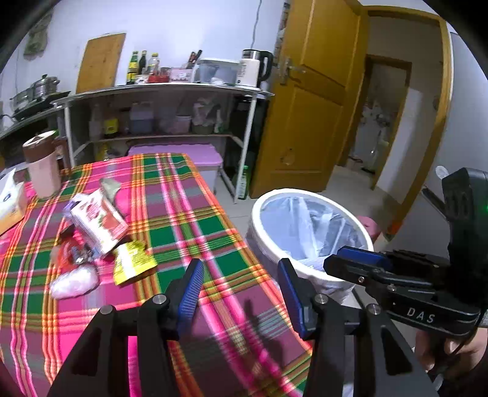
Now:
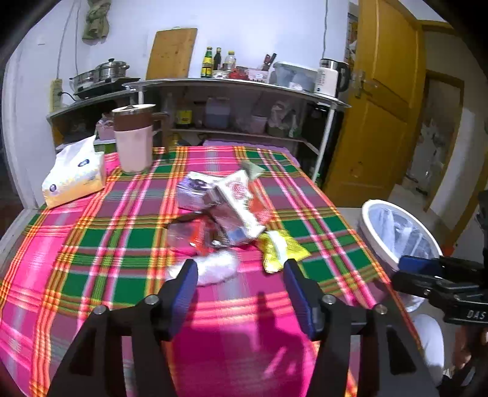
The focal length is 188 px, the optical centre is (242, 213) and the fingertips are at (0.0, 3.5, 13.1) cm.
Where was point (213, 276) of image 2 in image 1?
[76, 289]
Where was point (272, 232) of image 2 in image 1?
[123, 245]
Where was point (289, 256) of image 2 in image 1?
[136, 269]
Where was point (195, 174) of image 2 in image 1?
[78, 196]
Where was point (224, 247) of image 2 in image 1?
[83, 263]
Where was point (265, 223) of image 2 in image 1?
[122, 236]
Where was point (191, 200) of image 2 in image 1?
[69, 222]
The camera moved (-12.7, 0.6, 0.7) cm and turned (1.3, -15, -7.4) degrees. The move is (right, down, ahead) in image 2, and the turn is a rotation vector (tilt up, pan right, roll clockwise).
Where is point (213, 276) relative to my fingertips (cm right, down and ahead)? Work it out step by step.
Match in image 1: (76, 289)
Lens distortion: too large to triangulate
Estimated depth: about 16.8 cm
Right of the camera: about -2.6 cm
Down from the camera: about 5.9 cm
Offset = (right, down, depth) - fingertips = (-2.6, 5.9, 16.8) - (0.0, 3.5, 13.1) = (-2.6, 2.4, 3.7) cm
Would the fingertips close on that exact spot? no
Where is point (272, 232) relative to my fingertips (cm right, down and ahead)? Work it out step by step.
Match in image 1: (123, 245)
Lens distortion: too large to triangulate
Estimated depth: about 20.6 cm
Right of the camera = (x - centre x) * depth / focal length = (272 - 242) * 20.6 / 188 = 3.3 cm
Down from the camera = (y - centre y) * depth / focal length = (232 - 213) * 20.6 / 188 = 2.1 cm
Offset = (right, down, depth) - fingertips = (3.3, 2.1, 20.6) - (0.0, 3.5, 13.1) = (3.3, -1.4, 7.5) cm
Would the fingertips close on that exact spot? no
